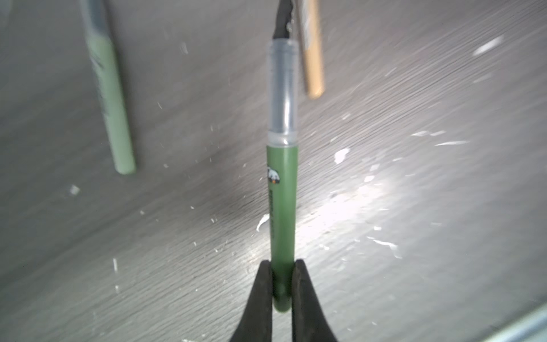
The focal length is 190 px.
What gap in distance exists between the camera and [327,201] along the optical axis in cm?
14.9

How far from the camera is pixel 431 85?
146 millimetres

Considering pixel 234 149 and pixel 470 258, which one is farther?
pixel 470 258

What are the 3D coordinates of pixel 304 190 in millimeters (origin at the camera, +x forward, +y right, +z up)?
(147, 18, -19)

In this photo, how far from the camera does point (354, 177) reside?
0.488 ft

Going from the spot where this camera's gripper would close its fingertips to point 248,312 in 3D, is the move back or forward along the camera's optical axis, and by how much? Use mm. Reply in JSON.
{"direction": "back", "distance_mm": 29}

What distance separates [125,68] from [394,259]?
24.2 centimetres

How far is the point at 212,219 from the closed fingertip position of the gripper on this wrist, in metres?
0.072

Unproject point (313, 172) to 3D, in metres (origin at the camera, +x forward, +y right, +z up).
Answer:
(0.146, 0.025, -0.006)

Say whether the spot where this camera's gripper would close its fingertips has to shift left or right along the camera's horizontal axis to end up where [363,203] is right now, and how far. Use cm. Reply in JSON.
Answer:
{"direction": "right", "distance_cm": 6.6}

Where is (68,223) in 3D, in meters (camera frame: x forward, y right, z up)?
(0.137, -0.152, -0.040)

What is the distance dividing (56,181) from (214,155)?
110 millimetres

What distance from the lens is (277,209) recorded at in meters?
0.071

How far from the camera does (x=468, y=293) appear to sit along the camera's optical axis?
0.165 meters

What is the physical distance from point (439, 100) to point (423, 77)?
2.1 cm

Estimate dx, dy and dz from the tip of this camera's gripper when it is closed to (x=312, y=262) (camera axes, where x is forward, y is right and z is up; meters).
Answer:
(0.059, 0.026, -0.023)

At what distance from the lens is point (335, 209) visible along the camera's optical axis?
0.492 feet

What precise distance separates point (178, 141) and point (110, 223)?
0.075 m

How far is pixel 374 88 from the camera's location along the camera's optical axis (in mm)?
143

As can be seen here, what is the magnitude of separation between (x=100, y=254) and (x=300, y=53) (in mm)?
200

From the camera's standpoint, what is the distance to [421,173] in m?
0.152

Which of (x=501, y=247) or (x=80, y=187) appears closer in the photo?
(x=80, y=187)

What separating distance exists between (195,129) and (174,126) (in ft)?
0.048
